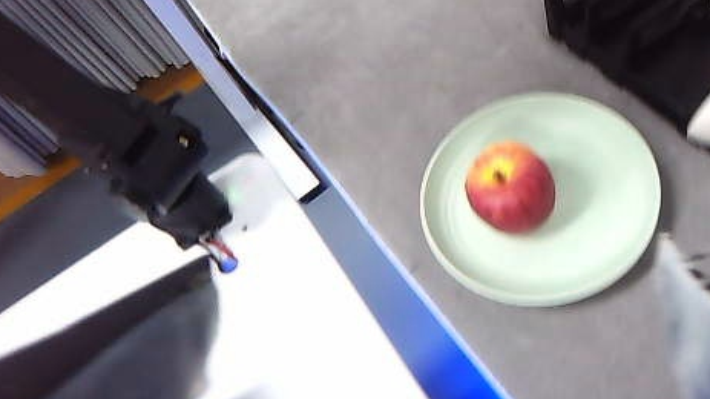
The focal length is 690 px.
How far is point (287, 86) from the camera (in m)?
0.737
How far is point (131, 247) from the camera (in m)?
0.668
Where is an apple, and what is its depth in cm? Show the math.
Location: (508, 186)
Opposite edges: (476, 158), (546, 217)
Apparent span = √((546 − 476)² + (217 − 158)²) = 92 px
Actual span ≈ 7.4 cm
Depth = focal length × actual span / apparent span = 690 × 7.4 / 92 = 55.5 cm
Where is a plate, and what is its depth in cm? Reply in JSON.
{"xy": [600, 174], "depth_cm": 59.7}
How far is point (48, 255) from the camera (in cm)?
171.8
